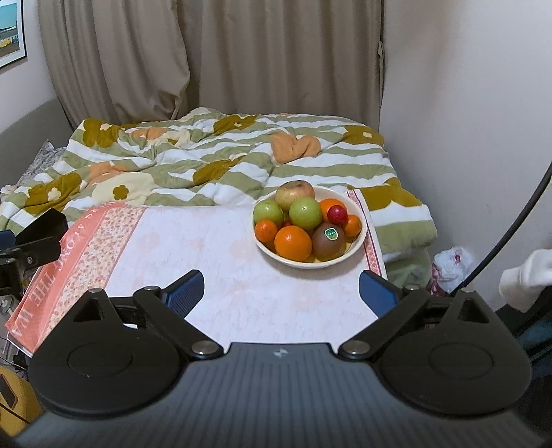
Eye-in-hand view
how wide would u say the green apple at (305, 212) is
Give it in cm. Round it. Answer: approx. 5 cm
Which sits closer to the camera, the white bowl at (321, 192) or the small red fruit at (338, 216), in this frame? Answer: the small red fruit
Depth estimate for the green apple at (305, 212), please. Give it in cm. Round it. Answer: approx. 41 cm
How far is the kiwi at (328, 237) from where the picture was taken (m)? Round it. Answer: approx. 0.39 m
